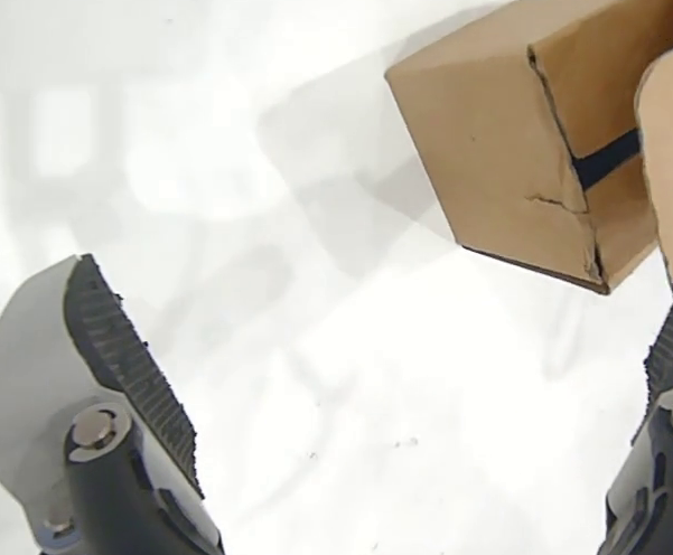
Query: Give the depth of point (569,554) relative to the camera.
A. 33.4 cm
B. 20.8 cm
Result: A
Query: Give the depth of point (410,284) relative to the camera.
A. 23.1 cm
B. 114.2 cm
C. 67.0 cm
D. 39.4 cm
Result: A
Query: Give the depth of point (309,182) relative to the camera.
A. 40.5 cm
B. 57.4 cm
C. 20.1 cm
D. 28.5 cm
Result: C
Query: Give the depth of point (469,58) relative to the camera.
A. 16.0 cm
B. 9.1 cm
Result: A
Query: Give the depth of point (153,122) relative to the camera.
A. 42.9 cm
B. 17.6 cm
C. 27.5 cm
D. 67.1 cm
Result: B
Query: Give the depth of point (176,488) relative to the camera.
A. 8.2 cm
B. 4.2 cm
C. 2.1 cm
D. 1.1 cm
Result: A
